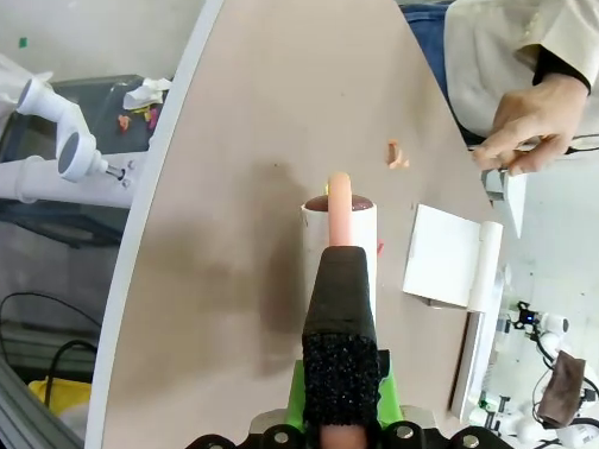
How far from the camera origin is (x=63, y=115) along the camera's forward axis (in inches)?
13.15

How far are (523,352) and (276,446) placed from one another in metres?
3.758

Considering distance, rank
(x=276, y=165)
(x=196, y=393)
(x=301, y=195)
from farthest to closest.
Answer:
(x=301, y=195) → (x=276, y=165) → (x=196, y=393)

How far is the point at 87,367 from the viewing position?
908mm

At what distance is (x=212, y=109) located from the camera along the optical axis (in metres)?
0.212

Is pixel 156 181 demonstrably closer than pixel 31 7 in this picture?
Yes

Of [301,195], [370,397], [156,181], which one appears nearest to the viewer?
[370,397]

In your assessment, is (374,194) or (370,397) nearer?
(370,397)

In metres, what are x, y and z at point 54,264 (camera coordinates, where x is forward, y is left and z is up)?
(0.938, 0.601, -0.091)

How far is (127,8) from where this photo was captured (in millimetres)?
1018

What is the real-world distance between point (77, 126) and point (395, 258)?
325mm

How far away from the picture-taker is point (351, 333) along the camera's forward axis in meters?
0.104

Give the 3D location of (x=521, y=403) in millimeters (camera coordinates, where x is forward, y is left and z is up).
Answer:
(2797, -1695, -1352)

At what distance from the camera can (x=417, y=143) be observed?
463mm

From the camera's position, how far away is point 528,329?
1963mm

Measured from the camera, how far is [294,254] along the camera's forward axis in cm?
28.3

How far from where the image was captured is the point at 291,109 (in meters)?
0.268

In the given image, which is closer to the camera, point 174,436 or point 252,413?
point 174,436

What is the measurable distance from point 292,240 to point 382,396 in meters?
0.174

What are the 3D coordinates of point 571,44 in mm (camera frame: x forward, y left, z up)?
(387, -301, 206)

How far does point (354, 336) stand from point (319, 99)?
22.1 centimetres

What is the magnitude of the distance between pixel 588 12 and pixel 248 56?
434 mm

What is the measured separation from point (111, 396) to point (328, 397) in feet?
0.401
